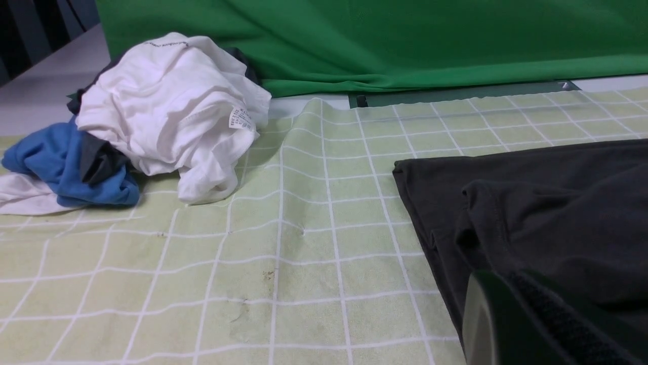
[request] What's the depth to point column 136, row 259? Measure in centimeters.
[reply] About 37.4 centimeters from the camera.
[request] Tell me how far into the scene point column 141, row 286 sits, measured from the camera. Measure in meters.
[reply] It's roughly 0.348 meters from the lens.
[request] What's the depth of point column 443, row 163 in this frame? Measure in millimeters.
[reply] The depth is 453 millimeters.
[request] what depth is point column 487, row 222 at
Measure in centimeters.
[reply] Around 30.9 centimeters.
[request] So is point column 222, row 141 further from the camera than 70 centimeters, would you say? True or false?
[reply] false
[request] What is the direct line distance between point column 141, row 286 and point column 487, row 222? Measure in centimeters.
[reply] Estimated: 25.7 centimeters.
